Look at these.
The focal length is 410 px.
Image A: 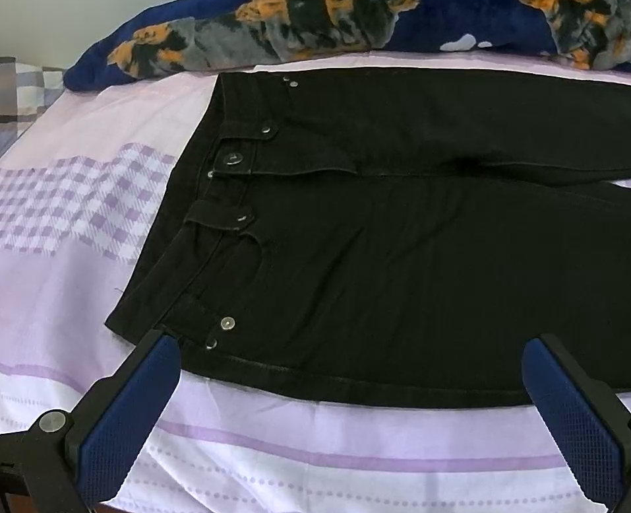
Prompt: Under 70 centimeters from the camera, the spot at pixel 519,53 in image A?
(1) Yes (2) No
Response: (1)

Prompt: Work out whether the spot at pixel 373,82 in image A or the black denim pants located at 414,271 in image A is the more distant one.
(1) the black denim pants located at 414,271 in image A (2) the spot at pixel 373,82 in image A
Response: (2)

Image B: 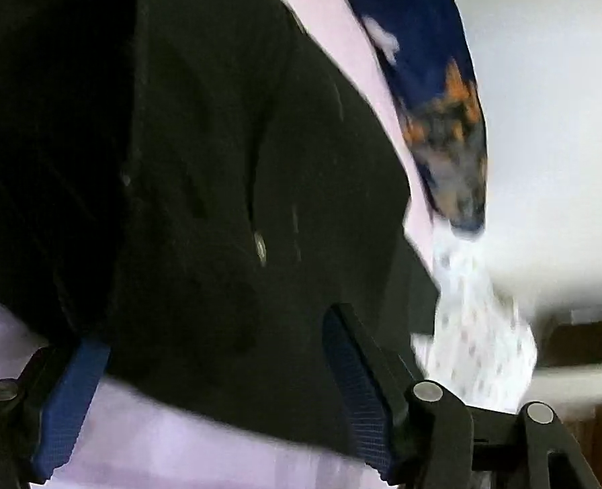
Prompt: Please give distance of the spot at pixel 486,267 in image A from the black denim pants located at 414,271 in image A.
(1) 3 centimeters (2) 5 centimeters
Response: (2)

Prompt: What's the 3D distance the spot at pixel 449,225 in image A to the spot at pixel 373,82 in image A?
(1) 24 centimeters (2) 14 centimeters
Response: (1)

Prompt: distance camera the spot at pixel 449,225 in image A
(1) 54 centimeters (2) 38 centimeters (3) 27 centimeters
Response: (3)

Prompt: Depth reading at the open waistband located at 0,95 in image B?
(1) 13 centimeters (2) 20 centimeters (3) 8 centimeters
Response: (3)

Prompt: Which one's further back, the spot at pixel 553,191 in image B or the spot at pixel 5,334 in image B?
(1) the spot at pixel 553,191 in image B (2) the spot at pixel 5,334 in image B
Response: (1)

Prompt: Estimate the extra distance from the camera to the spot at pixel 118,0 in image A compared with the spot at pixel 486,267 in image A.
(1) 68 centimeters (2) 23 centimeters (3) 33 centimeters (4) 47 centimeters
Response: (3)

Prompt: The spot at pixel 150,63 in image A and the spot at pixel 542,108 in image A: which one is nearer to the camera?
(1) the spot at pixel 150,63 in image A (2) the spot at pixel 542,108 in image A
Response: (2)

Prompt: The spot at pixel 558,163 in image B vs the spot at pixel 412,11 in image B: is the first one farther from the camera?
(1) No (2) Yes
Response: (2)

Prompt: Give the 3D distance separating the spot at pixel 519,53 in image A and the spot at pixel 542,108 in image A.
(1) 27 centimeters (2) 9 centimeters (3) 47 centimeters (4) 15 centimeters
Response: (4)

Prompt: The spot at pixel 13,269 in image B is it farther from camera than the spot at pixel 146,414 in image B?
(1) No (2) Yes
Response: (1)

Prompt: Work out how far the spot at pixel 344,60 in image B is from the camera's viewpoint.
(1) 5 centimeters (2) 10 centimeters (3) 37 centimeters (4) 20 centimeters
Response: (3)

